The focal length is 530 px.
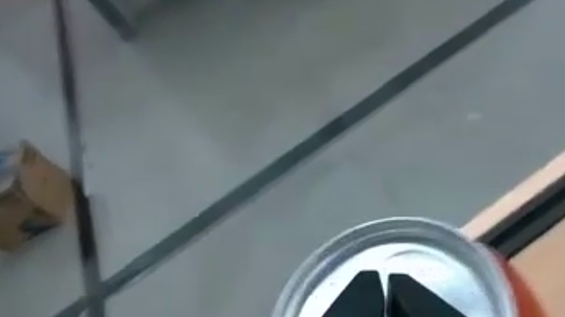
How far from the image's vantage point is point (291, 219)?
1.514 metres

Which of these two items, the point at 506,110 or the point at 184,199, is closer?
the point at 506,110

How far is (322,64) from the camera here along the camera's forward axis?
1.888 m

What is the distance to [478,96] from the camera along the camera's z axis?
145.9 cm

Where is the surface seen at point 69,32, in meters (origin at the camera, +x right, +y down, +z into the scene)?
(-1.161, -0.690, 3.123)

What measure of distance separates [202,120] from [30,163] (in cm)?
63.7

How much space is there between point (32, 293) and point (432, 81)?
151.1cm

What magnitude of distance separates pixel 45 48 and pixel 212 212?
6.505 feet

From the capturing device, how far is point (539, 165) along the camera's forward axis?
1.226 metres

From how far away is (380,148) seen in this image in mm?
1515

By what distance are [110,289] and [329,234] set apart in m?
0.747

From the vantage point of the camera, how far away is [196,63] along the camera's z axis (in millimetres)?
2294

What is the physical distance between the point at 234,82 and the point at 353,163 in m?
0.732

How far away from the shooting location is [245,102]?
77.57 inches

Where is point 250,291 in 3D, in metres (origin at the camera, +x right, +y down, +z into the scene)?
(-0.083, 0.358, 1.422)

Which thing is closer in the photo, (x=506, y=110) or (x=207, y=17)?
(x=506, y=110)

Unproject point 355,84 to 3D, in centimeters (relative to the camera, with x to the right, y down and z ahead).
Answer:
(24.2, -23.8, 174.4)

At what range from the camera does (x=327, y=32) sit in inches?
78.63

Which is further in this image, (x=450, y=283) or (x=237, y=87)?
(x=237, y=87)

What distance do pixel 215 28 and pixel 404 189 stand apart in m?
1.339

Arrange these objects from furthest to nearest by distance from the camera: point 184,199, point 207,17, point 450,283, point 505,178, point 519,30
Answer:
point 207,17 > point 184,199 > point 519,30 > point 505,178 > point 450,283

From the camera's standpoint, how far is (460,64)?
5.143ft

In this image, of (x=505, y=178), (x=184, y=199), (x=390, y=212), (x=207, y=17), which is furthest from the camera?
(x=207, y=17)
